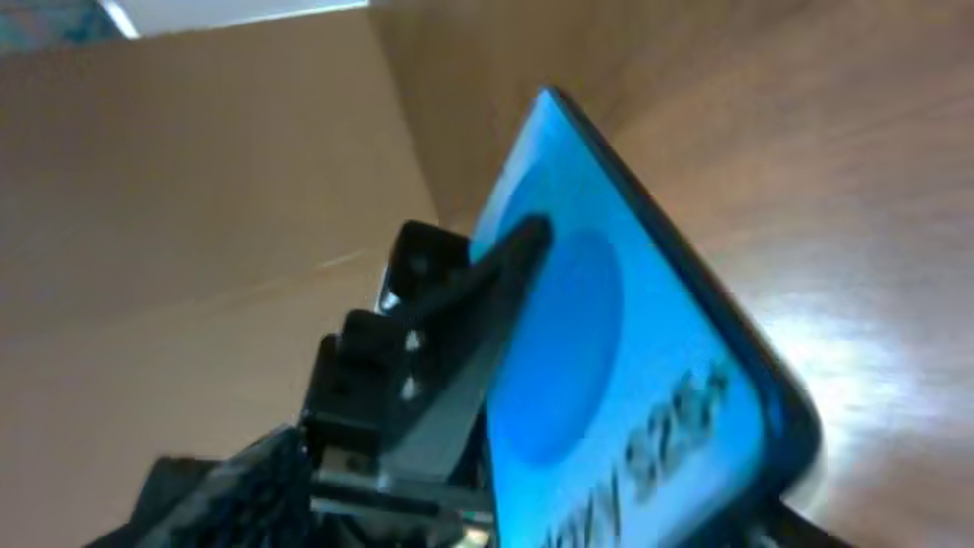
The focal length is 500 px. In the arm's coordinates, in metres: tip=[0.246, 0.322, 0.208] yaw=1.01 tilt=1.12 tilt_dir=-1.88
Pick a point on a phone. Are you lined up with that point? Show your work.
Phone: at (655, 433)
Spot straight below the gripper: (570, 415)
Gap right in the image ≈ 0.019 m
Gap up in the image ≈ 0.018 m, ignoring height (the point only appears below the landing spot because of the viewpoint)
Image right, in the arm's axes = (cos(yaw), sin(yaw)) = (cos(1.01), sin(1.01)) = (0.532, 0.847)
Image up, in the arm's axes = (-sin(yaw), cos(yaw)) = (-0.847, 0.532)
Move = gap right × image right + gap up × image up = 0.019 × (0.532, 0.847) + 0.018 × (-0.847, 0.532) = (-0.005, 0.026) m
Goal = tip + move = (0.246, 0.322) + (-0.005, 0.026) = (0.241, 0.348) m
Length of the move = √((-0.005)² + 0.026²) = 0.026 m
Lined up (within 0.02 m)? 0.026 ≥ 0.02, so no
